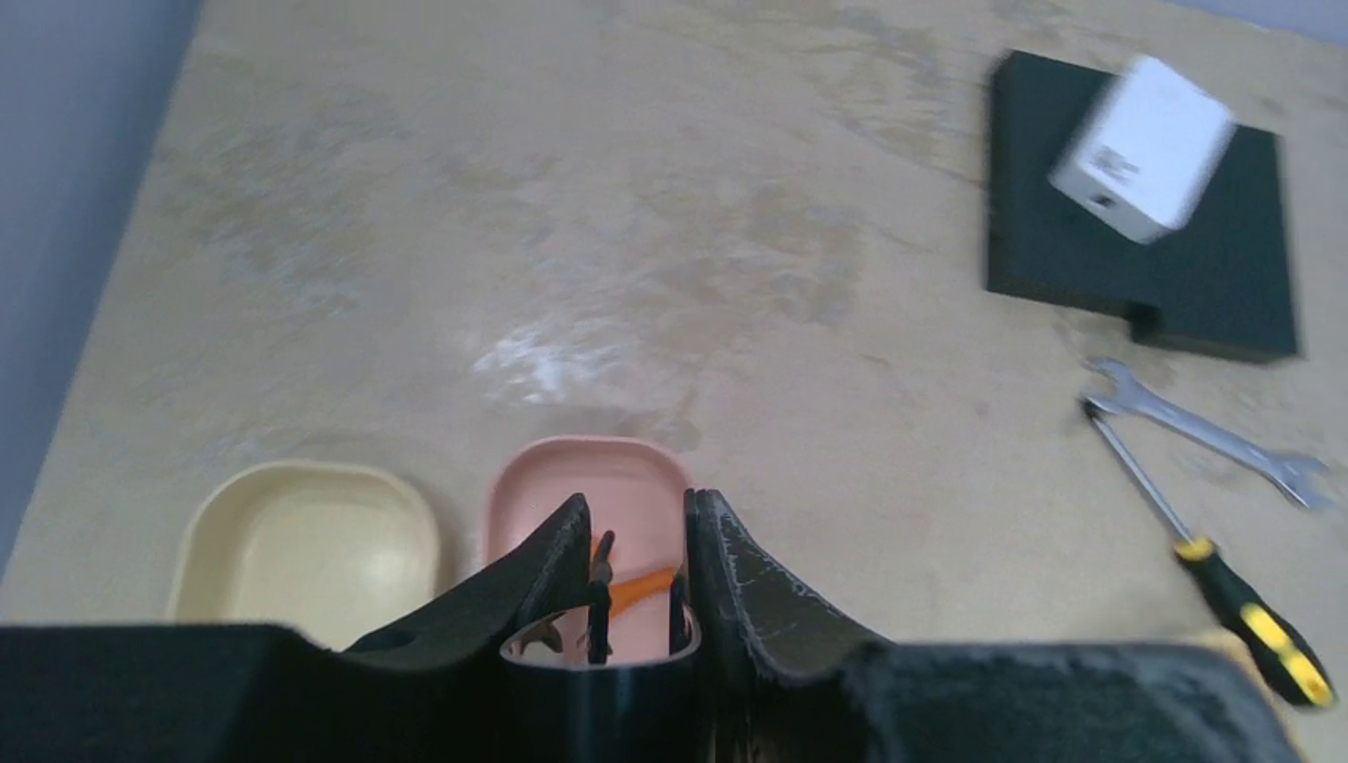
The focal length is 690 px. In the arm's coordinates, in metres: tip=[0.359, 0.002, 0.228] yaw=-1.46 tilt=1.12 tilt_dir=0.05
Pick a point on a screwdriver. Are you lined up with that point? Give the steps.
Screwdriver: pixel (1294, 674)
Going straight down, the gripper lands at: (609, 547)
Offset right in the image ~ 0.367 m
Offset up in the image ~ -0.063 m
Image right, in the arm's axes = (cos(yaw), sin(yaw)) = (cos(-1.46), sin(-1.46)) = (0.111, -0.994)
Image up, in the arm's axes = (-sin(yaw), cos(yaw)) = (0.994, 0.111)
Move = offset right * image right + offset up * image up = 0.367 * (0.111, -0.994) + (-0.063) * (0.994, 0.111) = (-0.022, -0.372) m
Goal = tip + move = (0.359, 0.002) + (-0.022, -0.372) = (0.337, -0.370) m
Distance to move = sqrt((-0.022)**2 + (-0.372)**2) = 0.373 m
Lined up (within 0.02 m)? 0.373 >= 0.02, so no
